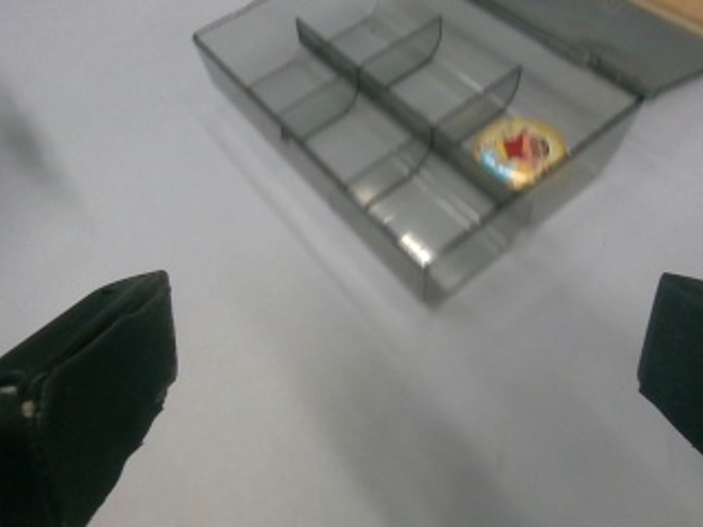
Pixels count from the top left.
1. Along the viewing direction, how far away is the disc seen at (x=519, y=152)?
9.2 in
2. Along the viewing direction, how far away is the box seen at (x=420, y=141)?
9.4 in
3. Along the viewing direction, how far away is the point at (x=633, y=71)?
10.4 in
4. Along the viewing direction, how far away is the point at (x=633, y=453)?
6.8 in
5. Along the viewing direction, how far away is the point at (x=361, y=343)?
8.0 in
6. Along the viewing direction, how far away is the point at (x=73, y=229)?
10.0 in
